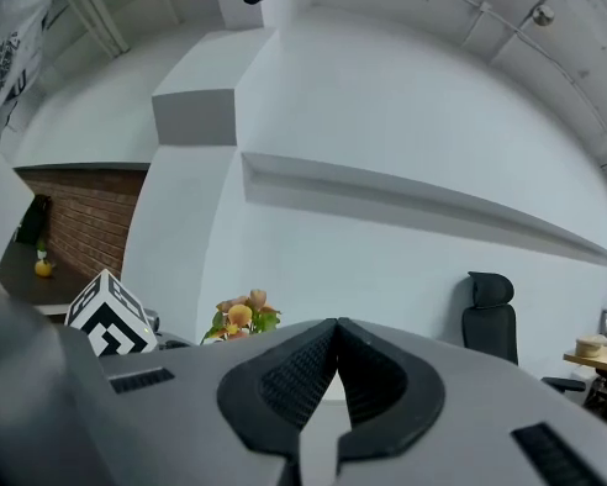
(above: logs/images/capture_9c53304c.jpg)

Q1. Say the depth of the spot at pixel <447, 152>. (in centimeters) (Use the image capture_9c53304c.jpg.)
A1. roughly 62.8cm

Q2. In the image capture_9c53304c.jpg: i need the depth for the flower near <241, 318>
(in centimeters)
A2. roughly 24.2cm

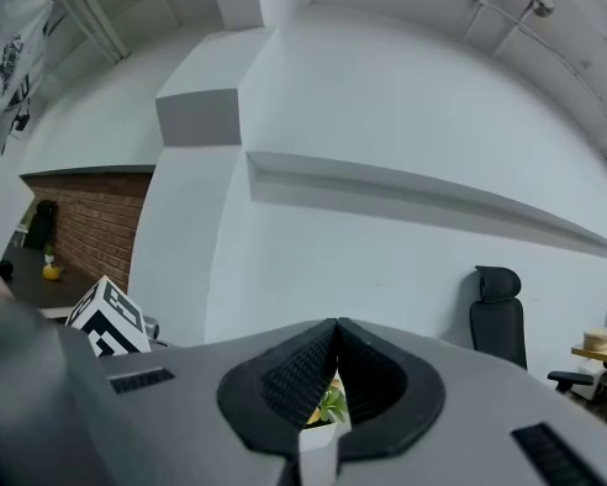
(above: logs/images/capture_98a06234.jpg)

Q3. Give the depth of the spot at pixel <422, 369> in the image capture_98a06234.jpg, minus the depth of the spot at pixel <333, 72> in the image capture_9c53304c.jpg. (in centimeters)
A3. -66.6cm

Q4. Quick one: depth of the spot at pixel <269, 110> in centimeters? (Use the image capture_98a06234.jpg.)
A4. roughly 69.4cm

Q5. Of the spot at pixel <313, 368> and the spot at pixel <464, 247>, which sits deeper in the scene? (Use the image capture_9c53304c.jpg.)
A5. the spot at pixel <464, 247>

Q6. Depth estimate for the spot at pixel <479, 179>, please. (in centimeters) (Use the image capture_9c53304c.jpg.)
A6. roughly 60.1cm

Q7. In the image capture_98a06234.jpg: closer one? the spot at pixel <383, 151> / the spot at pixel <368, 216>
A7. the spot at pixel <383, 151>

